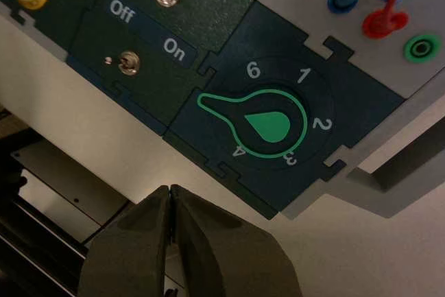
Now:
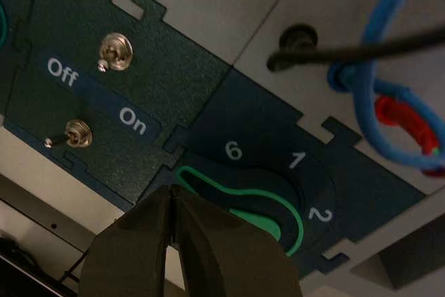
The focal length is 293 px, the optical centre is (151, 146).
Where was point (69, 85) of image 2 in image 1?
[126, 22]
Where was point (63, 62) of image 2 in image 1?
[123, 3]
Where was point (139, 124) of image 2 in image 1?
[179, 52]
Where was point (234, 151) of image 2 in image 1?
[253, 70]
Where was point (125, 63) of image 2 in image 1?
[174, 0]
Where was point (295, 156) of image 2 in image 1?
[302, 71]
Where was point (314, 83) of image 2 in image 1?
[317, 9]
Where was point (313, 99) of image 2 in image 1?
[316, 22]
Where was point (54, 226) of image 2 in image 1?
[76, 200]
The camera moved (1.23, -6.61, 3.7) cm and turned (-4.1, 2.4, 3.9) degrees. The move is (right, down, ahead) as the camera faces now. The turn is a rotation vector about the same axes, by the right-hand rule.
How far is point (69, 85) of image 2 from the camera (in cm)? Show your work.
In image 1: (126, 22)
Lens distortion: small
Corrected for the turn = (126, 22) rotated by (4.1, -2.4, -3.9) degrees = (103, -2)
Parallax in y = -2 - 85 = -87 px
Pixels from centre = -2 - 146 = -148 px
Depth = (focal length * move down - pixels from centre * move ahead) / parallax = (293 * (-6.61) - (-148) * 3.7) / (-87) = (-1936.73 - (-547.6)) / (-87) = -1389.13 / (-87) = 16.0 cm
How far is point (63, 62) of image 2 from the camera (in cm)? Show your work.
In image 1: (123, 3)
Lens distortion: small
Corrected for the turn = (123, 3) rotated by (4.1, -2.4, -3.9) degrees = (98, -22)
Parallax in y = -22 - 62 = -84 px
Pixels from centre = -22 - 146 = -168 px
Depth = (focal length * move down - pixels from centre * move ahead) / parallax = (293 * (-6.61) - (-168) * 3.7) / (-84) = (-1936.73 - (-621.6)) / (-84) = -1315.13 / (-84) = 15.7 cm
